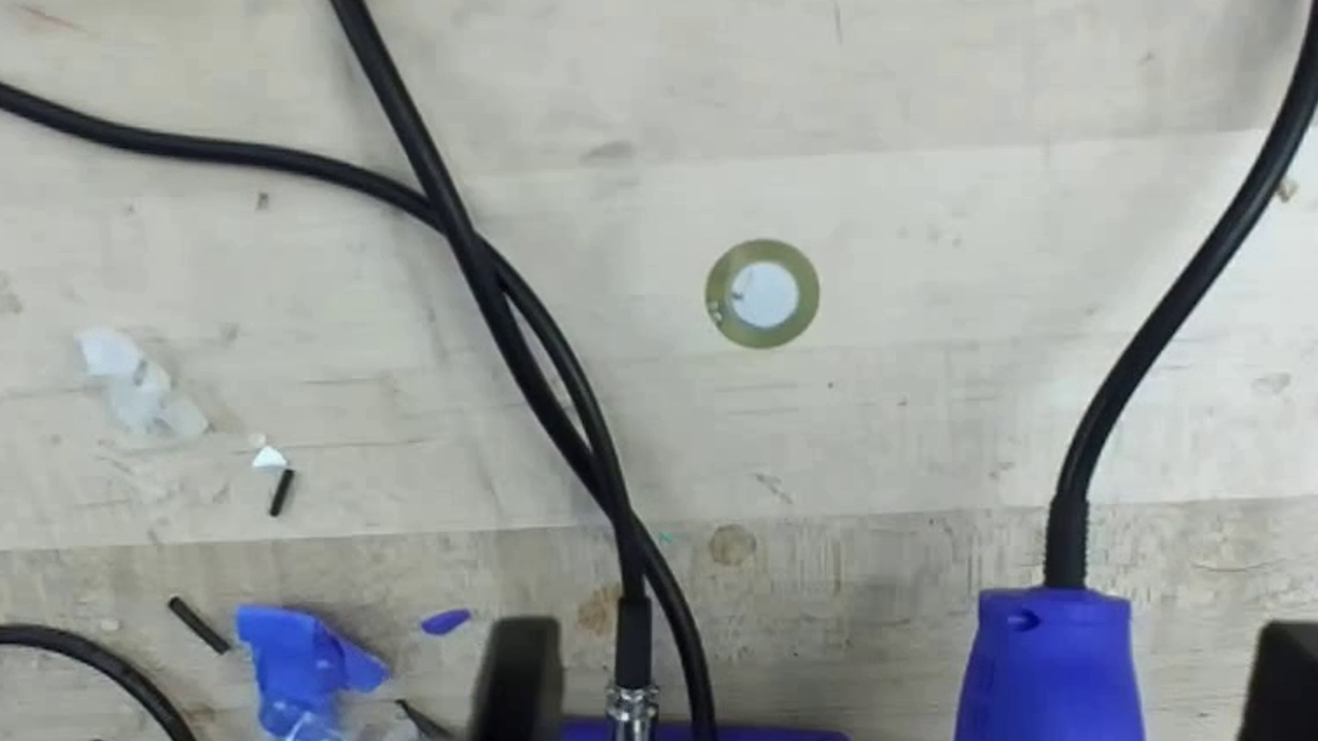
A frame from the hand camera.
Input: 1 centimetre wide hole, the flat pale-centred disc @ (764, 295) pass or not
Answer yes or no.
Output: No
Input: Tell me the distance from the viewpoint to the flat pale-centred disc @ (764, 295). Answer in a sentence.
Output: The depth at the flat pale-centred disc @ (764, 295) is 30.4 centimetres.
